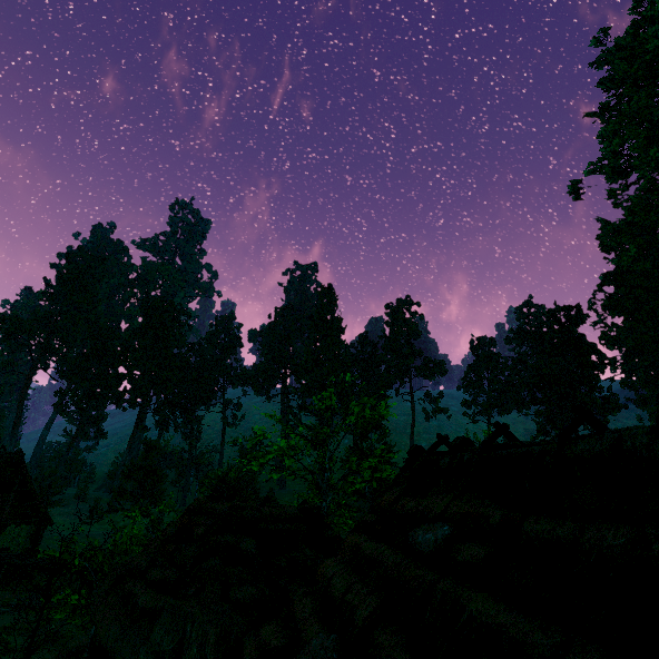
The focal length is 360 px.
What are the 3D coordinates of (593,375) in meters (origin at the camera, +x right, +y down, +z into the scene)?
(28.63, 5.01, 38.27)

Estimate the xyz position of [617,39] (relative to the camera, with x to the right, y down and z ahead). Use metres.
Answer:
(31.09, -31.33, 38.72)

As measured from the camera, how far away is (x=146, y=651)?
7.36m

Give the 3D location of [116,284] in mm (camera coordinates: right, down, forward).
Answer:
(-40272, -8497, 67755)

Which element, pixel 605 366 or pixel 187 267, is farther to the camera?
pixel 187 267

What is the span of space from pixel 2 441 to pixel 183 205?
2134 inches

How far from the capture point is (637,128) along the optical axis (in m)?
35.1

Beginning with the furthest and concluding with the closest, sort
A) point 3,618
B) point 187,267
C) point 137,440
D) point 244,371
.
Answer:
point 187,267 → point 137,440 → point 244,371 → point 3,618

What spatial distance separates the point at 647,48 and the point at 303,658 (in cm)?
4897

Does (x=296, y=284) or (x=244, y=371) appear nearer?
(x=244, y=371)

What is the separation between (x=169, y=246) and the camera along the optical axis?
74770mm

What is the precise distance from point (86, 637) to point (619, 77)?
2437 inches

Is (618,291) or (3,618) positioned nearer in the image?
(3,618)

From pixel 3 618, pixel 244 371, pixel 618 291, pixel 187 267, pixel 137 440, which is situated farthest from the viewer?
pixel 187 267

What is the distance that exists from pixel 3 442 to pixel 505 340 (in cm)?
8567

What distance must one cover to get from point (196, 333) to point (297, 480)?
3706 centimetres

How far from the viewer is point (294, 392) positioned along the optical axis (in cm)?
5612

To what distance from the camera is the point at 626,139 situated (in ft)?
118

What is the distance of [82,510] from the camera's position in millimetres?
45799

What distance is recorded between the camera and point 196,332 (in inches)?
2980

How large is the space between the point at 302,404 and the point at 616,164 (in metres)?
46.6

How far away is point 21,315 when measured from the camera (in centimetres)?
7274

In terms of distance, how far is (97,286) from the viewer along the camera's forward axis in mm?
57796
